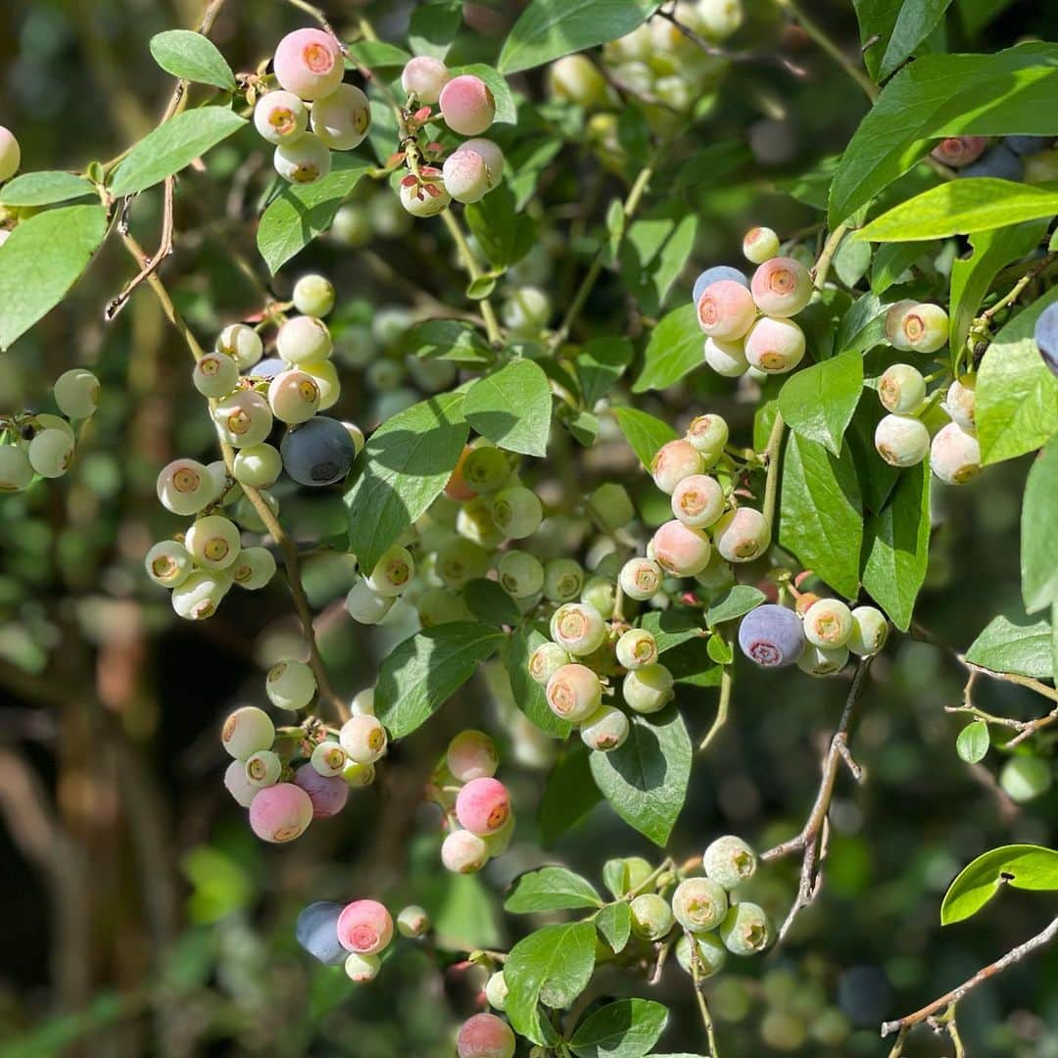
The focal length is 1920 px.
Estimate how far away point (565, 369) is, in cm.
39.3
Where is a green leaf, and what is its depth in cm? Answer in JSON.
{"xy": [402, 473], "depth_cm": 34.6}
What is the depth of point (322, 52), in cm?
33.0
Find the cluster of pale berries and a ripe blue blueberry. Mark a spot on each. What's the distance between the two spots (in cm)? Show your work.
Cluster of pale berries: at (254, 456), depth ≈ 35.0 cm
Ripe blue blueberry: at (771, 636), depth ≈ 34.1 cm
Gap across the image ≈ 9.9 cm
Depth gap = 35.0 − 34.1 = 0.9 cm
Straight-line distance = √(gap across the image² + depth gap²) = √(9.9² + 0.9²) = 9.9 cm
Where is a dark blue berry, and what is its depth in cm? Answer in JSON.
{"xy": [317, 452], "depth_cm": 34.4}
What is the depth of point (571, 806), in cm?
39.9
